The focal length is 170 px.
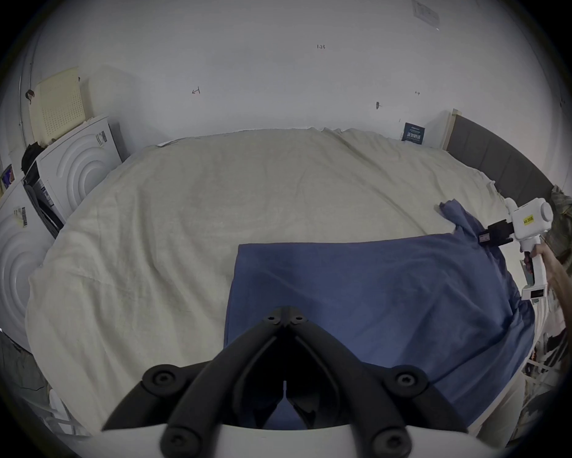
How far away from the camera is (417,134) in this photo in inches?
32.21

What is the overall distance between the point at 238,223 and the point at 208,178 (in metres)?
0.20

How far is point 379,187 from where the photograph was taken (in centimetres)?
37.2

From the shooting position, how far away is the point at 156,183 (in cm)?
40.1

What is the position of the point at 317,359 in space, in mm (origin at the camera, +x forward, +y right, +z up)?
(58, 13, -54)

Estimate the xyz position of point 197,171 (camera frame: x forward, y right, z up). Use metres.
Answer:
(0.430, -0.243, 0.159)

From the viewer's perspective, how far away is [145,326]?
15.5cm

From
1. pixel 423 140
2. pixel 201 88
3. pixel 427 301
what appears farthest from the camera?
pixel 423 140

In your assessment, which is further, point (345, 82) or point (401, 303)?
point (345, 82)

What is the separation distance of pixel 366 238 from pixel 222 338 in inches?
9.88

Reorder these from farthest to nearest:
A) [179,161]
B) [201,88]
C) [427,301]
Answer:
[201,88] → [179,161] → [427,301]

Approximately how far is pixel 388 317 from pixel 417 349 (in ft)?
0.21

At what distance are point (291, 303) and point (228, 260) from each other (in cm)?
10.7

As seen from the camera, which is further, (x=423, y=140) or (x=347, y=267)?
(x=423, y=140)

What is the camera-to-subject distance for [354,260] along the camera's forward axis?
0.766 ft

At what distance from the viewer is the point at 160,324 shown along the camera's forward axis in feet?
0.53

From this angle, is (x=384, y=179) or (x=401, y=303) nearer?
(x=401, y=303)

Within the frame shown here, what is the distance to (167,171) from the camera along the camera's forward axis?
0.45 meters

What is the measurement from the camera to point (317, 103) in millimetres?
750

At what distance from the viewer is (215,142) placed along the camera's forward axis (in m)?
0.62

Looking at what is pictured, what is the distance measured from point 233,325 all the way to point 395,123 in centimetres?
120.3

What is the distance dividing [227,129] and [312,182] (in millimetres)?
730

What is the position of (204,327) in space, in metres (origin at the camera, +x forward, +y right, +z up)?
(0.168, -0.095, -0.115)
